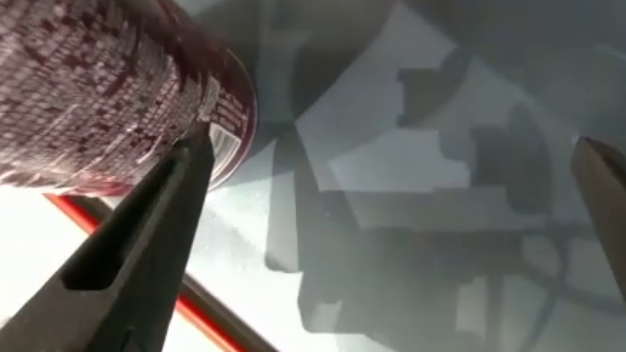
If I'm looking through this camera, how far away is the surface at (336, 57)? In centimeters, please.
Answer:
~21.3 centimeters.
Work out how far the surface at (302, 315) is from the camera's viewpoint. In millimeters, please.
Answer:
~200 millimeters.
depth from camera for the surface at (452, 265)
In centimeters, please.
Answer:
~19.8 centimeters.
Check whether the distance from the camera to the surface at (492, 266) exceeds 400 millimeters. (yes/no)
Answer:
No.
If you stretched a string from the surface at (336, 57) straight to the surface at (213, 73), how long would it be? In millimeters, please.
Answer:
~79 millimeters.
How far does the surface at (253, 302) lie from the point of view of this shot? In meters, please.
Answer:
~0.200 meters.
